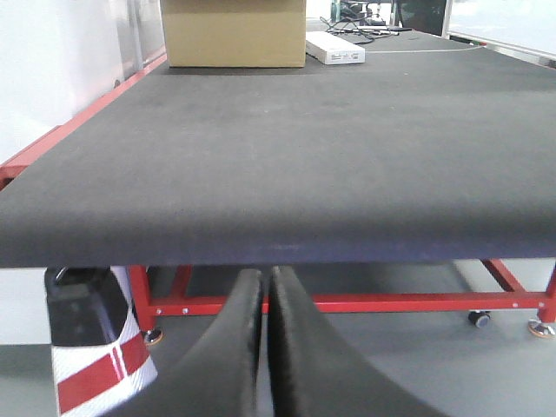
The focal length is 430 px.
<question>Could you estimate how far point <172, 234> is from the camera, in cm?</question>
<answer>53.3 centimeters</answer>
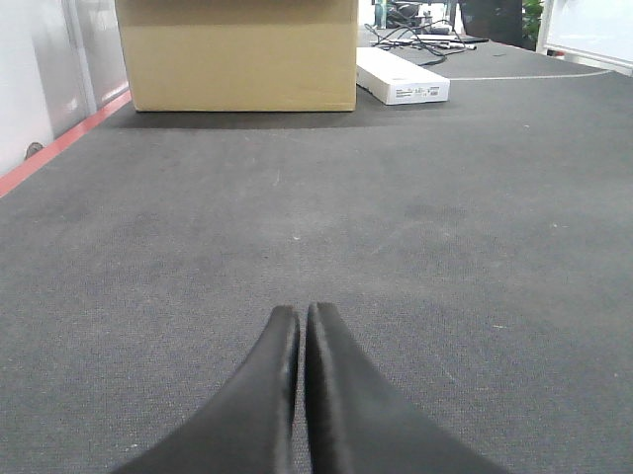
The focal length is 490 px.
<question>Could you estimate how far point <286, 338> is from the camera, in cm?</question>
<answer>9.8 centimeters</answer>
